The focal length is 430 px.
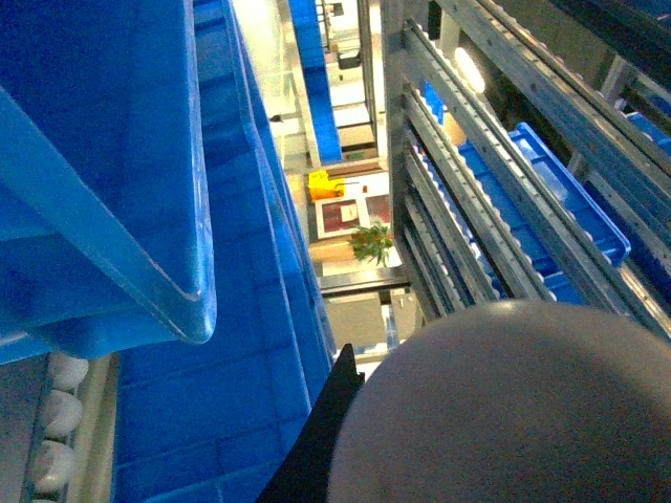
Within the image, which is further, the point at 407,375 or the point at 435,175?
the point at 435,175

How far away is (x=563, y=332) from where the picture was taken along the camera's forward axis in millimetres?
72

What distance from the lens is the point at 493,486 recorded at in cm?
6.2

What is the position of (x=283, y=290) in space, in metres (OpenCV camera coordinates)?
(-0.055, 0.029, 0.403)

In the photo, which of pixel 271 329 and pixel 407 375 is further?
pixel 271 329

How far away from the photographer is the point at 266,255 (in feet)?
1.408

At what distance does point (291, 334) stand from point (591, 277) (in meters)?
0.371

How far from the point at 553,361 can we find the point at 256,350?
0.322 meters

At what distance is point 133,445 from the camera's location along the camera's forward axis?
32.7 centimetres

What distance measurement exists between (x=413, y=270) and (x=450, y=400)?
3.891 ft

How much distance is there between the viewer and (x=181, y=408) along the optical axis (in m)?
0.342

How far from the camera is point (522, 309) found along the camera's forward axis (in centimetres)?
8.0

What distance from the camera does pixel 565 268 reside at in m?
0.565

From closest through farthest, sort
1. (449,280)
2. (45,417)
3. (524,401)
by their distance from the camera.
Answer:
(524,401) → (45,417) → (449,280)

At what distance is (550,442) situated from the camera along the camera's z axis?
62mm

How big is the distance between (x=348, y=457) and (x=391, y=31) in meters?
0.939

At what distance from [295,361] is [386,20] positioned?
815 millimetres

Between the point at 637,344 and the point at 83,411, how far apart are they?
0.373 metres

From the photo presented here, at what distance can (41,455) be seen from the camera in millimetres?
270

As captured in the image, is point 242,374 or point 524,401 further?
point 242,374

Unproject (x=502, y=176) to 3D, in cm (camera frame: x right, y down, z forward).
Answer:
(26.0, -13.6, 67.9)

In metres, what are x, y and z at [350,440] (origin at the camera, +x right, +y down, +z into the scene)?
(0.002, 0.034, 0.080)

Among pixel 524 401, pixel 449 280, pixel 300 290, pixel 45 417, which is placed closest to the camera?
pixel 524 401
